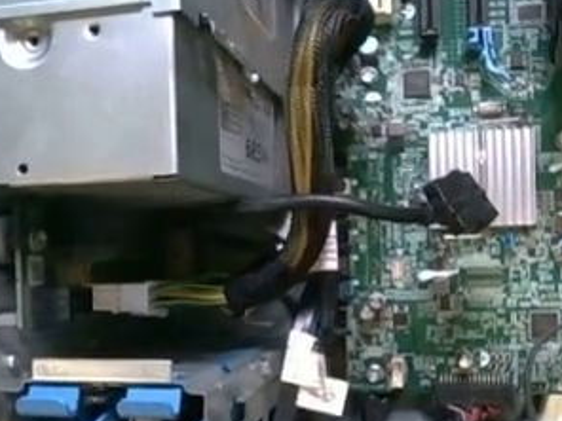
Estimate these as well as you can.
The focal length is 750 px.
Of the point at [156, 50] and the point at [268, 91], the one in front from the camera's view is the point at [156, 50].
The distance between the lens and the point at [175, 192] is 0.24 m.
Of the point at [255, 82] and the point at [71, 27], the camera is farther from the point at [255, 82].
A straight line from the point at [255, 82] to the point at [71, 27] would be 0.09 m long.
From where the picture was taken, the point at [202, 112] is about 0.23 m away.
